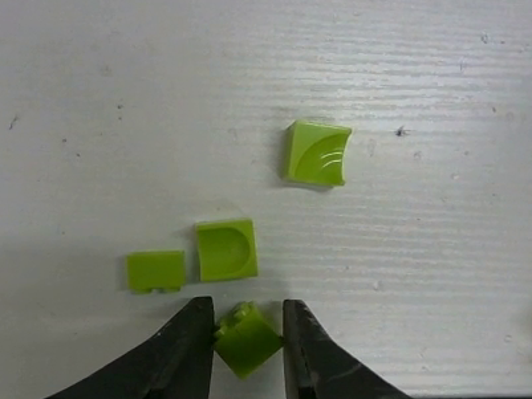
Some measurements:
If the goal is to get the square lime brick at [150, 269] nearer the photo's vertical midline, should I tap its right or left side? left
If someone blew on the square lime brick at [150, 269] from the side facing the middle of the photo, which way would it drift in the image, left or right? left
